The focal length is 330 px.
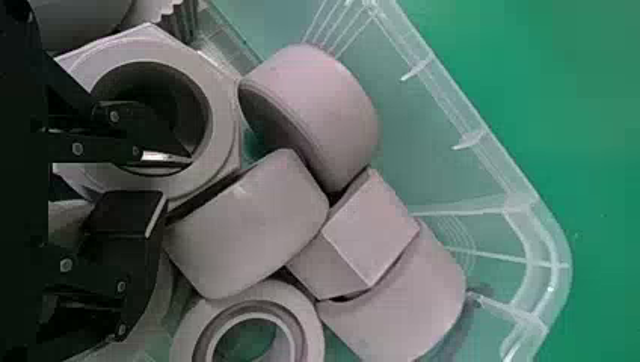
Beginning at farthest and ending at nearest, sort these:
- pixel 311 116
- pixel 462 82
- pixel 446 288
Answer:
pixel 462 82
pixel 446 288
pixel 311 116

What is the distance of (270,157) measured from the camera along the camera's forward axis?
0.597ft

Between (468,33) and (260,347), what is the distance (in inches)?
14.89

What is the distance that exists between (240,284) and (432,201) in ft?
0.469

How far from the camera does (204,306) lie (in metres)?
0.197

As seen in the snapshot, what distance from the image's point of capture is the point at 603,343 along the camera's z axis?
0.376 meters

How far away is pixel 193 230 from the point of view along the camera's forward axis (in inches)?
6.61

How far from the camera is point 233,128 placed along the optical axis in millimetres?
162

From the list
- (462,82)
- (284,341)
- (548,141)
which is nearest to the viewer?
(284,341)

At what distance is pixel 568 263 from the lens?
0.590 ft

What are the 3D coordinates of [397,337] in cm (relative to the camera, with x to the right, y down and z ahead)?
(4.6, 9.3, 19.6)

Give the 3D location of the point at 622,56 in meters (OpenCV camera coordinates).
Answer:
(0.399, -0.169, 0.428)

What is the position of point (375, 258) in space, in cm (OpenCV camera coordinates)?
(3.3, 4.5, 19.8)

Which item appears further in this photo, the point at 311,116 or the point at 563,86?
the point at 563,86

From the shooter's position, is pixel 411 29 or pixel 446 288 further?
pixel 446 288

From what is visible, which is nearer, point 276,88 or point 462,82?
point 276,88

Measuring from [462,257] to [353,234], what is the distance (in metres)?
0.097

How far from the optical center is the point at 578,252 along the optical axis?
0.379 meters

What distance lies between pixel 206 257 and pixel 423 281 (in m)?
0.128

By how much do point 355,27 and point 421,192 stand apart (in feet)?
0.402

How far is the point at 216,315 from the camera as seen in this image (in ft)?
0.657

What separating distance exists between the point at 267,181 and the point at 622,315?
0.474 metres

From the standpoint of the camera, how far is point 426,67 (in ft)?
0.530
